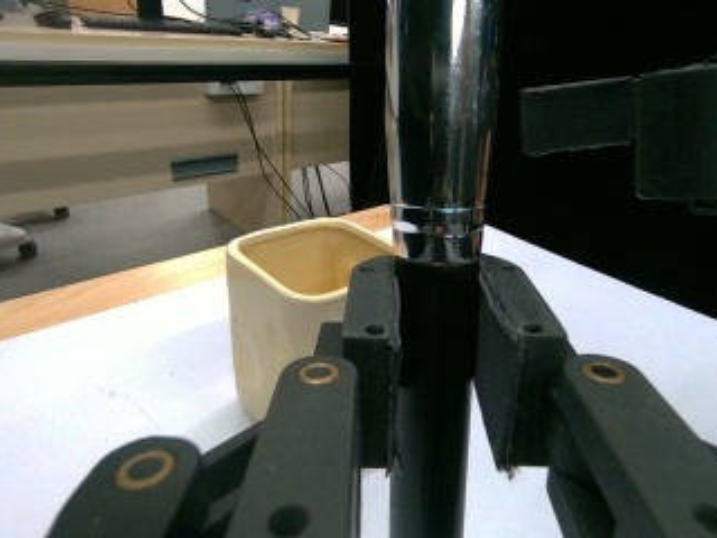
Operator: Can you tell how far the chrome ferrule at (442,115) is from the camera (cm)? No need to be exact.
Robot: 8
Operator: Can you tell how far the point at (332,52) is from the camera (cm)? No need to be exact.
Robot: 131
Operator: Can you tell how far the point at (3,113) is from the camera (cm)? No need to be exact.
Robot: 114
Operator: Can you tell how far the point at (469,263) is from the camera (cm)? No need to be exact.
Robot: 8
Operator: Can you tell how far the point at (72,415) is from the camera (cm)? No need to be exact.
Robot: 30
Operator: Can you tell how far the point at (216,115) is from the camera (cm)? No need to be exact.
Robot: 142
